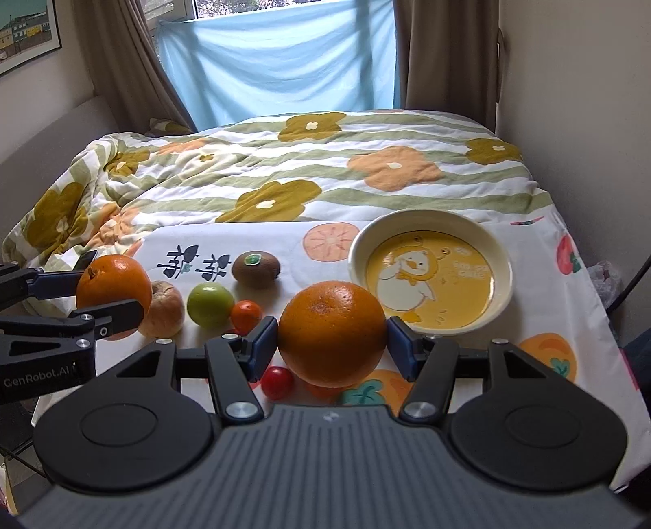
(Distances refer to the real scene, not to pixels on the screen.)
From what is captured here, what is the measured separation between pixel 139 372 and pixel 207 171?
1088mm

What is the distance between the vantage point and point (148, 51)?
116.1 cm

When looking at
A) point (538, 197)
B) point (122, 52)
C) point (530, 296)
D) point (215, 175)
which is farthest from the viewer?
point (122, 52)

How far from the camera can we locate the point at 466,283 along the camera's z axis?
0.34 meters

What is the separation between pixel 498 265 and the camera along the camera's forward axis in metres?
0.33

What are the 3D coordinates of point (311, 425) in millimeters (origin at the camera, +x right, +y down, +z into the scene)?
(-4, 35, 53)

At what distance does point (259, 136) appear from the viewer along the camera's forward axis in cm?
119.9

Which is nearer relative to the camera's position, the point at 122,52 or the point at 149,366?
the point at 149,366

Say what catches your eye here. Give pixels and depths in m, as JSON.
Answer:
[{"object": "flowered quilt", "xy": [285, 171], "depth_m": 0.946}, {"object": "white fruit-print cloth", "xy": [326, 244], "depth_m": 0.421}, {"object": "cream bowl", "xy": [505, 260], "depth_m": 0.325}, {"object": "brownish apple", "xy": [165, 309], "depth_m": 0.297}, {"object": "small tangerine", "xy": [246, 315], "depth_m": 0.310}, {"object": "green fruit", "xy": [210, 305], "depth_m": 0.309}]

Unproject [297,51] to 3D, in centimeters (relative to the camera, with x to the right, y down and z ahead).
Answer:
(-16.5, -103.7, 133.1)

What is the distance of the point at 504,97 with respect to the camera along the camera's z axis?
44.59 inches

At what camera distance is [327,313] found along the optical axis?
0.413 ft

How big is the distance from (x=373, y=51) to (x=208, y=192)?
1120 mm

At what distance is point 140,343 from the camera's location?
31.9 centimetres

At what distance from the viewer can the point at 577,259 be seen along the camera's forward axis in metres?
0.30

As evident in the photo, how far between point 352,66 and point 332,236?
134.5 centimetres

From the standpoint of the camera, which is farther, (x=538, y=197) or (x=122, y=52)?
(x=122, y=52)
